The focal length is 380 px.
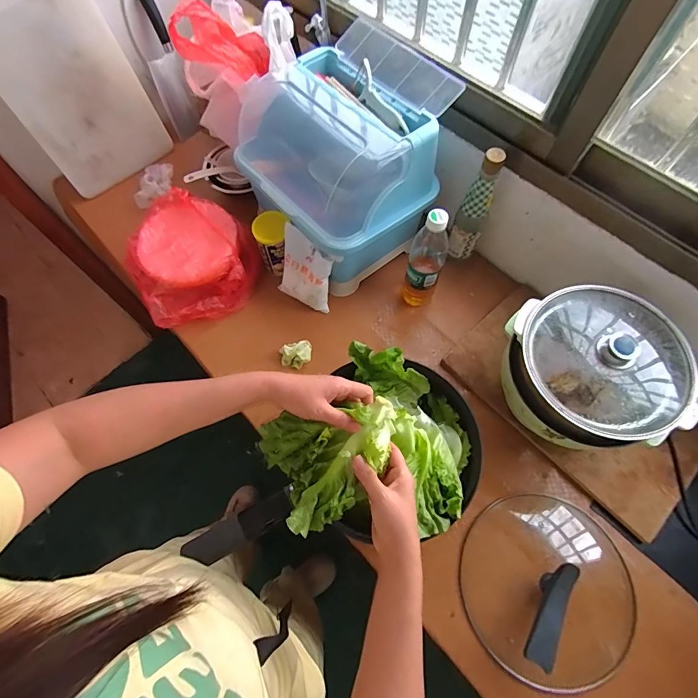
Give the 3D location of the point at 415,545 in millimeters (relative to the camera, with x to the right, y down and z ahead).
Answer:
(68, 201, 391)

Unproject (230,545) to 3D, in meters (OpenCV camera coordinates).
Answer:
(-0.164, 0.272, 0.524)

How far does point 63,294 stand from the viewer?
5.911ft

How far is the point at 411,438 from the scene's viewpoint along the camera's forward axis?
54.9 centimetres

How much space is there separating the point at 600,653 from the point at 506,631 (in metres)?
0.140

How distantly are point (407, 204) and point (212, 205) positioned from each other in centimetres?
42.0

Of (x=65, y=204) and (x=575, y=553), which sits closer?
(x=575, y=553)

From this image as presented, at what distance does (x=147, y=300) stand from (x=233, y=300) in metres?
0.160

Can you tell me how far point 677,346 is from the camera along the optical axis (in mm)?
566

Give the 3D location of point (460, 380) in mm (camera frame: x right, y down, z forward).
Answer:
(214, 62, 740)

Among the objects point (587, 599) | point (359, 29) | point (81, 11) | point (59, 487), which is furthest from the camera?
point (81, 11)

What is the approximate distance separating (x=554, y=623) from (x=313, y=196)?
821mm

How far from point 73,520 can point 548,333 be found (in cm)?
154.2

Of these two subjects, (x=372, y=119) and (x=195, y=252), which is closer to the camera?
(x=372, y=119)

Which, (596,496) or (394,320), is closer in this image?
(596,496)

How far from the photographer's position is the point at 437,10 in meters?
0.766

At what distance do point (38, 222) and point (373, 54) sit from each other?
933mm

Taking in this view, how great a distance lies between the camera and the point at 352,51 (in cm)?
71.6

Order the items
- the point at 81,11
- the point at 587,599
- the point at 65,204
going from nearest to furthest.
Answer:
the point at 587,599
the point at 81,11
the point at 65,204

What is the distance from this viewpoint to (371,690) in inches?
13.48

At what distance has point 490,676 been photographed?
555 mm

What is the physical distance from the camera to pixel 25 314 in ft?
5.702

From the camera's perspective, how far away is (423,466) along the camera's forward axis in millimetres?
532
